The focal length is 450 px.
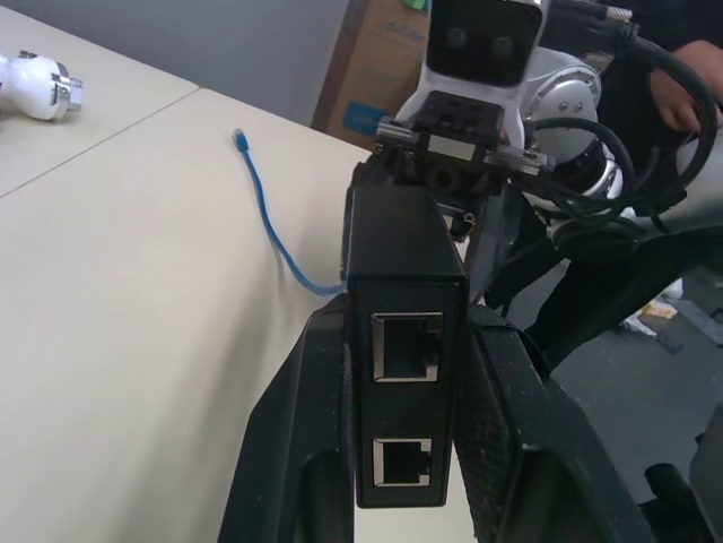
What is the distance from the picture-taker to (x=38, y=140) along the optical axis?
1.209 feet

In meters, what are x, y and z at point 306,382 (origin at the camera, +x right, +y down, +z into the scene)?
(-0.008, 0.016, 0.066)

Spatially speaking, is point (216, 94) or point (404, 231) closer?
point (404, 231)

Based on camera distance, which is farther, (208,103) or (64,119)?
(208,103)

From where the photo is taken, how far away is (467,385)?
0.078 meters

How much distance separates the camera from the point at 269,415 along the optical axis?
65 mm

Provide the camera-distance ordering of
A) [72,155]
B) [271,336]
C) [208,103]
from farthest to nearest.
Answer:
[208,103], [72,155], [271,336]

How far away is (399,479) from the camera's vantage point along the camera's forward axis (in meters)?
0.088

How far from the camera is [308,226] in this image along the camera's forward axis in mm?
412

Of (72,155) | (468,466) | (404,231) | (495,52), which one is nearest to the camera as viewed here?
(468,466)

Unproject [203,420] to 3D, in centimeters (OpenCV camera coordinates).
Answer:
(-8.2, 7.6, 23.3)

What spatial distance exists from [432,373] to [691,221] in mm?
371

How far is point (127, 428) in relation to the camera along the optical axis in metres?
0.216

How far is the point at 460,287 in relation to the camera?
0.077 m

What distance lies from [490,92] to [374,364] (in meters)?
0.136

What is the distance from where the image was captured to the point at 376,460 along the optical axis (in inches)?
3.40

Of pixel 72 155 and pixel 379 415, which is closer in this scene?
pixel 379 415

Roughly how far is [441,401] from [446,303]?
0.018m

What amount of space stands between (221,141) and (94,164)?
0.476ft

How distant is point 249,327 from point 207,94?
0.414 metres

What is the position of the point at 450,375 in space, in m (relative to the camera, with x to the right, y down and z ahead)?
(0.016, 0.018, 0.080)

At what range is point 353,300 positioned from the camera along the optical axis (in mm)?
80

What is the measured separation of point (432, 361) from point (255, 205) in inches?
14.08
